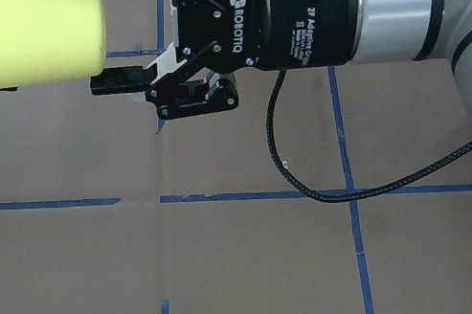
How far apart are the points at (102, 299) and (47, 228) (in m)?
0.12
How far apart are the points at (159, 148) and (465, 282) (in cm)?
42.2
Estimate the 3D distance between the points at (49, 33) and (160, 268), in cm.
46.1
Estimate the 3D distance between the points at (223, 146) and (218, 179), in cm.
4.8
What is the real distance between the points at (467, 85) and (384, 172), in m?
0.50
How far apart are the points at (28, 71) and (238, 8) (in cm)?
14.2
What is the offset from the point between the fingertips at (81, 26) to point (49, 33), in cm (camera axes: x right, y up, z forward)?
-1.9, -0.9, -1.4
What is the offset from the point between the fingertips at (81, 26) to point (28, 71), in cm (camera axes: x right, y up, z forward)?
-3.5, -3.0, -0.1
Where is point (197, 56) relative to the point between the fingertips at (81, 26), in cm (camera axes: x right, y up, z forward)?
7.6, -2.0, -0.1
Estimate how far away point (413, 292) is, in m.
0.82
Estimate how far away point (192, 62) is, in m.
0.44
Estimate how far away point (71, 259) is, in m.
0.86
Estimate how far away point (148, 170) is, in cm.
90.4
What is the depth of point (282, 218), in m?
0.86
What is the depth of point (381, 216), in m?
0.86
